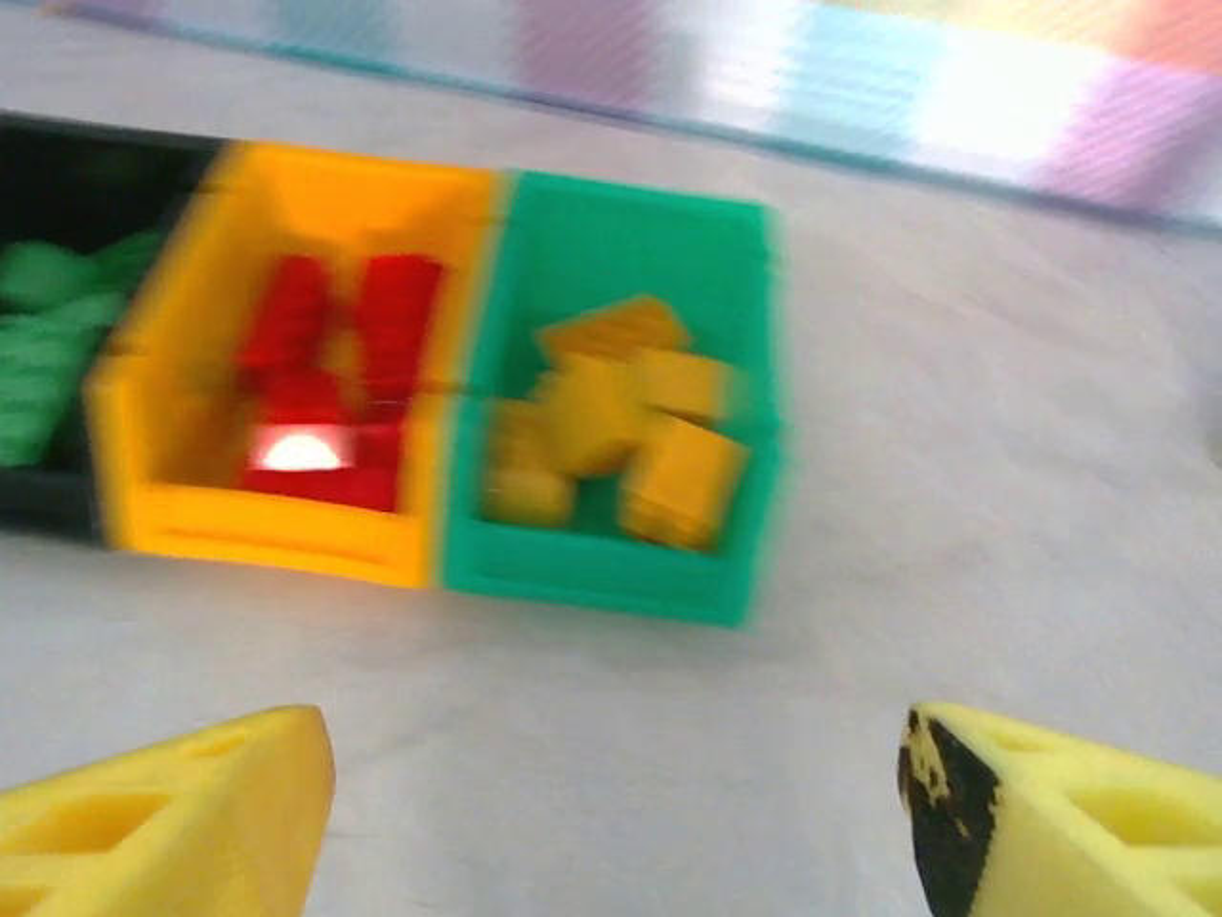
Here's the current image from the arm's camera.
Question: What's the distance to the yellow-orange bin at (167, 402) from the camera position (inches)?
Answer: approx. 11.1 inches

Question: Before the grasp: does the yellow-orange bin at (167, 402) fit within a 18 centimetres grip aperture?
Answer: yes

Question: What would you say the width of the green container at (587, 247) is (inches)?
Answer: approx. 4.5 inches

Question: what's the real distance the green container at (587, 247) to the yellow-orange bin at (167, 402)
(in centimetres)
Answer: approx. 19.1 centimetres

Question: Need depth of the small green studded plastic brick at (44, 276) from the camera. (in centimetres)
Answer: approx. 35.1 centimetres

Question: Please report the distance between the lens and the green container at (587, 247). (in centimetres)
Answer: approx. 35.6 centimetres

